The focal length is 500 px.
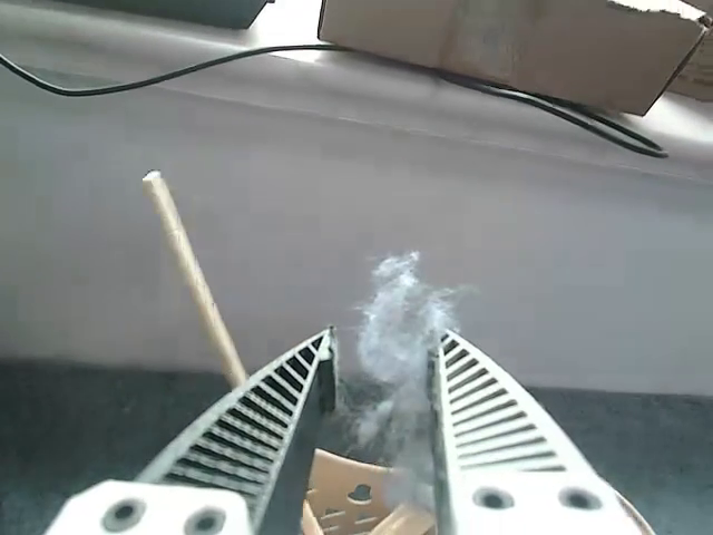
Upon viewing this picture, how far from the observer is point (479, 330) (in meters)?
0.420

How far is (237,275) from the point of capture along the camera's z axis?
1.193 feet

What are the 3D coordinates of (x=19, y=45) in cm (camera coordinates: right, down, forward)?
(-15.1, -9.9, 22.4)

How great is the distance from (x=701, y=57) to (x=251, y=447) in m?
0.381

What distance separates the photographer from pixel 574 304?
408mm

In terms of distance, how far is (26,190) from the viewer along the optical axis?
30.9cm

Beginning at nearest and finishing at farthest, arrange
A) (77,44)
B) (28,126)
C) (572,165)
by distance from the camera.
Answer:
1. (77,44)
2. (28,126)
3. (572,165)

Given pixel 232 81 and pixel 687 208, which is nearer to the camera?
pixel 232 81

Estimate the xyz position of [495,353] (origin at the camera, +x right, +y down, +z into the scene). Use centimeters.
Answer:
(12.2, 7.6, 44.2)

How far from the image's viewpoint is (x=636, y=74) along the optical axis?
0.253 metres

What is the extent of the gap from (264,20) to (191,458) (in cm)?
22.8

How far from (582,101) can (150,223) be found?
0.877 feet

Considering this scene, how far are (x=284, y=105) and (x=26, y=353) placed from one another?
304 millimetres

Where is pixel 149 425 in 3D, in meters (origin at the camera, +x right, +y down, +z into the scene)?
(-0.154, 0.117, 0.375)

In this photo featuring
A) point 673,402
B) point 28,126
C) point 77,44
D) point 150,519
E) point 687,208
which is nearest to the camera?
point 150,519

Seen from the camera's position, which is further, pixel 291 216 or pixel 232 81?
pixel 291 216

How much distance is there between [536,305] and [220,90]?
0.949ft

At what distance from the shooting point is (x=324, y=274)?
369 mm

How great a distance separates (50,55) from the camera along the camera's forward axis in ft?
0.745

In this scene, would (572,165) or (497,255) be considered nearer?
(572,165)

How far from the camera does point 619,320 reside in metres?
0.424

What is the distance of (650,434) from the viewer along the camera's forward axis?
470 millimetres

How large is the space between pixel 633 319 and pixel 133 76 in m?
0.409
